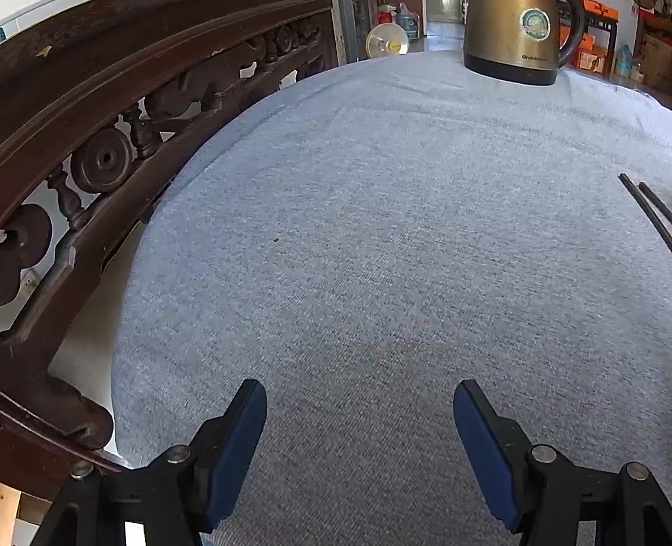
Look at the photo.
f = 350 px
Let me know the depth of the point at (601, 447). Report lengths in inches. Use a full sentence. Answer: The z-distance from the camera to the point at (601, 447) is 4.1 in.
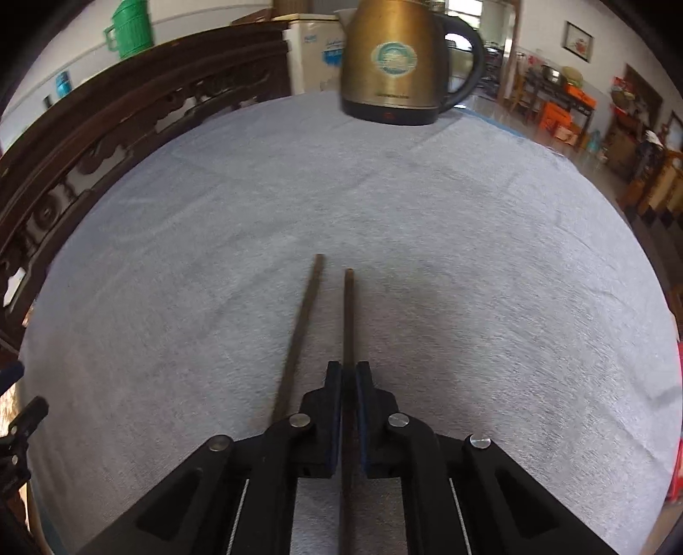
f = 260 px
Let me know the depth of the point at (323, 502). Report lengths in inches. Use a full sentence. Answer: The z-distance from the camera to the point at (323, 502) is 3.6 in.
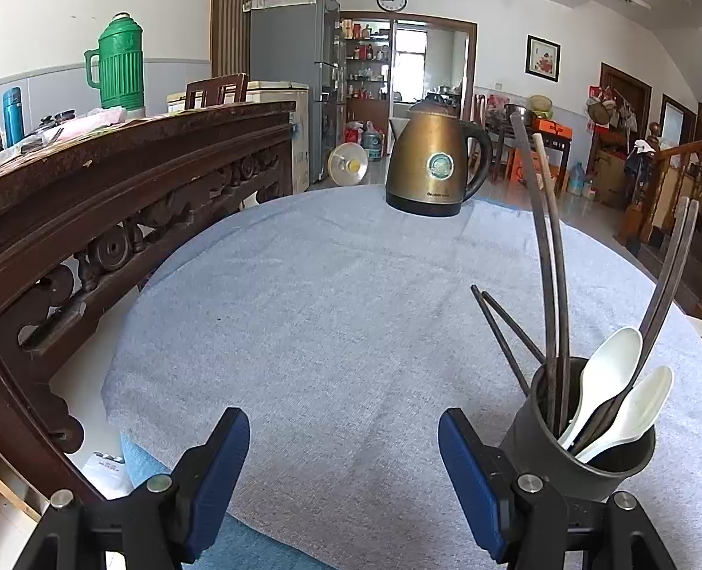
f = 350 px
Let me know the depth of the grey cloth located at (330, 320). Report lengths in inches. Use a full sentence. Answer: The z-distance from the camera to the grey cloth located at (330, 320) is 14.1 in.
